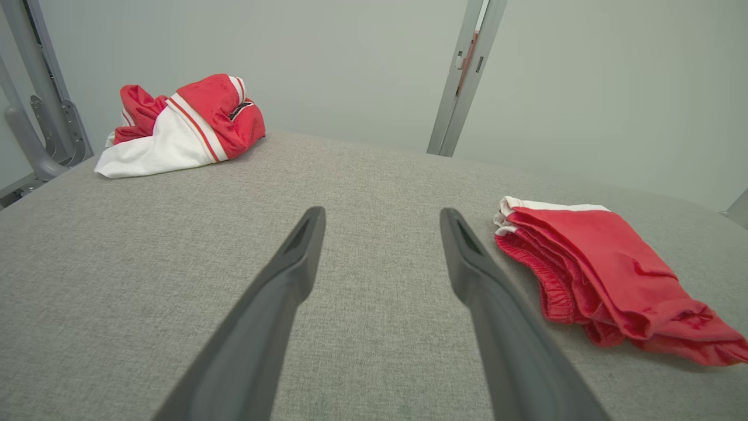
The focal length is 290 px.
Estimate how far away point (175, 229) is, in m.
0.237
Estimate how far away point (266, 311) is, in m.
0.066
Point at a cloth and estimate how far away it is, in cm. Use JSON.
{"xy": [185, 130], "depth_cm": 32.4}
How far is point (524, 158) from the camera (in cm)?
78.6
